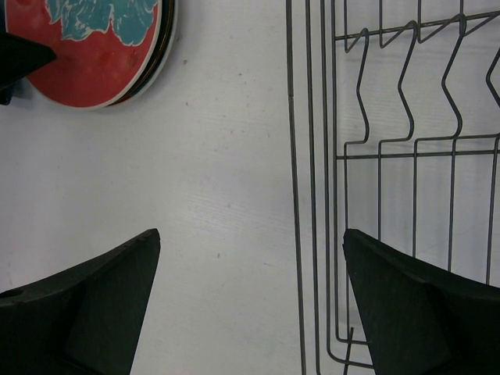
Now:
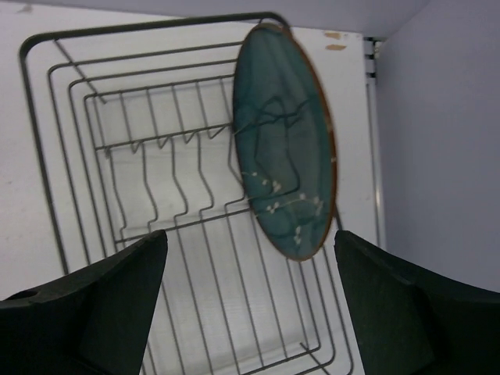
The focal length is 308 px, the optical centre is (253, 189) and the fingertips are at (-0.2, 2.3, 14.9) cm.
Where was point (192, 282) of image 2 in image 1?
[415, 225]
